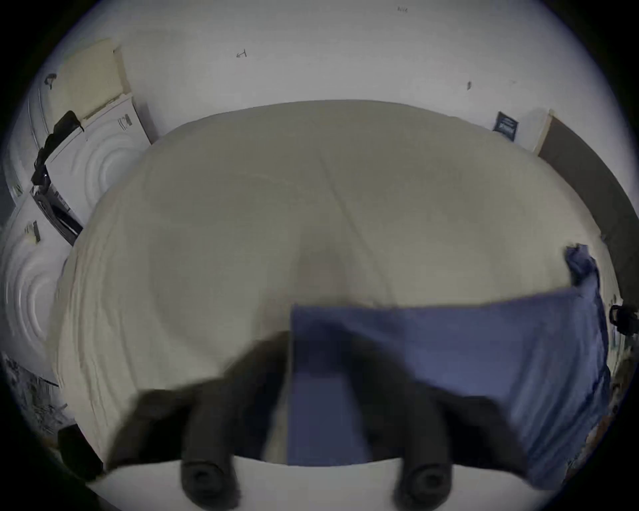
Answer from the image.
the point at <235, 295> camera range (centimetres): 14.4
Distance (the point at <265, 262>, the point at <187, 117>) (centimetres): 105.9
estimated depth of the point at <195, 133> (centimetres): 46.6
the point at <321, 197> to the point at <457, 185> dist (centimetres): 20.3
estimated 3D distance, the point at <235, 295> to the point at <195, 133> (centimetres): 66.3
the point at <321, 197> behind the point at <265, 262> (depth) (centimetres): 4.2
